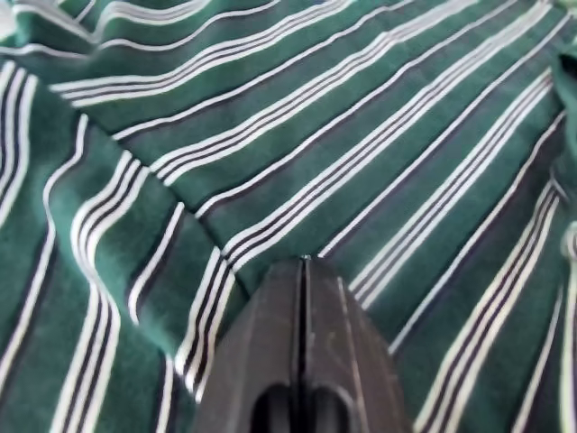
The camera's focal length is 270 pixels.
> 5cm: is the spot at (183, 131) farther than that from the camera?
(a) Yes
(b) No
(a)
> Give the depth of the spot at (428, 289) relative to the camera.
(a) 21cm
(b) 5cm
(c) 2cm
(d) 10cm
(d)
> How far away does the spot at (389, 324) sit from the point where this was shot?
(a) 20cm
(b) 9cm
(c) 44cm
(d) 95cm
(b)
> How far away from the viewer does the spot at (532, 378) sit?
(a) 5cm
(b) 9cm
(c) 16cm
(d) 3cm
(b)
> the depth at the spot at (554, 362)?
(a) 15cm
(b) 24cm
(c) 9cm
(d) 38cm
(c)
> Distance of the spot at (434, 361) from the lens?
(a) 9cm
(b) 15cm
(a)
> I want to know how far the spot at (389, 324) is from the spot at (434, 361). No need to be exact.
2cm
